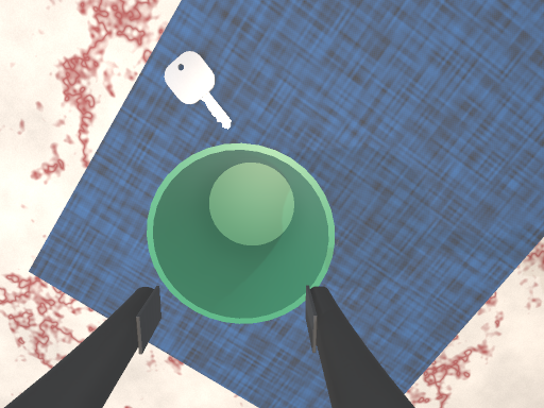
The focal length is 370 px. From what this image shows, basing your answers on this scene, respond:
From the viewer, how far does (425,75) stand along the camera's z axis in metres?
0.236

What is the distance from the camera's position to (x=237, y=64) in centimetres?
23.7

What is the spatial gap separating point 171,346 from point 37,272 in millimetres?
112

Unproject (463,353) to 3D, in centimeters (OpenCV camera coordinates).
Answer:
(14.4, 11.2, 27.9)

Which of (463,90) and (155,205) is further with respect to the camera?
(463,90)

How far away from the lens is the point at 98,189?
25.6 centimetres

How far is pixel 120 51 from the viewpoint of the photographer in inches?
9.33

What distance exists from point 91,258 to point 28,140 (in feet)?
0.298

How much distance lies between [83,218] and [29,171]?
0.156 ft

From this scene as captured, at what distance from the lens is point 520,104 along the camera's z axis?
0.784 feet

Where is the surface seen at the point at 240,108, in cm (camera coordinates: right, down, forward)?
(-2.1, -6.2, 24.3)

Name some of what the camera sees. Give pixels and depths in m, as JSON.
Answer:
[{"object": "cup", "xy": [240, 233], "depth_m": 0.257}, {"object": "key", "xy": [194, 84], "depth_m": 0.237}]

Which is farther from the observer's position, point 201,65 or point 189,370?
point 189,370

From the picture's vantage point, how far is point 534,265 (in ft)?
0.862

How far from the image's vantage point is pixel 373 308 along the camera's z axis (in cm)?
27.2

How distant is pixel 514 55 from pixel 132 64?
242 millimetres

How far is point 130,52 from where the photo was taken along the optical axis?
0.778 ft

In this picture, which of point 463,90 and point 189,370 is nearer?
point 463,90
